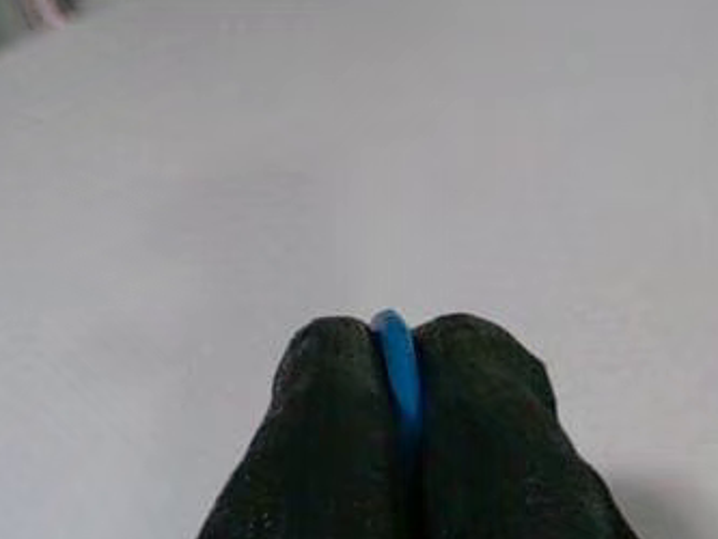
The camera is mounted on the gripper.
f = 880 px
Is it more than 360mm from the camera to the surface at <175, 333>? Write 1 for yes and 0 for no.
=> 0
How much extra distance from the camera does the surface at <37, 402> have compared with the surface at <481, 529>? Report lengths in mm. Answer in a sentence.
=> The surface at <37, 402> is 197mm farther back.
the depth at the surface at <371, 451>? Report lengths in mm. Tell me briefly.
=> Around 71mm.
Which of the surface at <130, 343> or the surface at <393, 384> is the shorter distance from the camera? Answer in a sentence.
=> It looks like the surface at <393, 384> is nearer.
